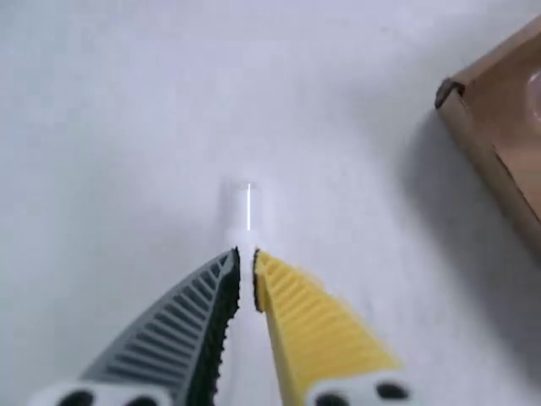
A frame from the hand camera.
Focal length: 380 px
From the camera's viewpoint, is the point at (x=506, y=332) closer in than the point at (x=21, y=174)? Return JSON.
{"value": true}
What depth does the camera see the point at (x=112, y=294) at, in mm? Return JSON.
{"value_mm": 250}
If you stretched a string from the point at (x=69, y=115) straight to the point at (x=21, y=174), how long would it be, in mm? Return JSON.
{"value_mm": 58}
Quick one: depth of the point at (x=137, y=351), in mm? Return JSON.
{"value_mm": 88}
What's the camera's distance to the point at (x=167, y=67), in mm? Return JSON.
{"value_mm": 229}
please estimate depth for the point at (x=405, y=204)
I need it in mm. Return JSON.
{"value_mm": 199}
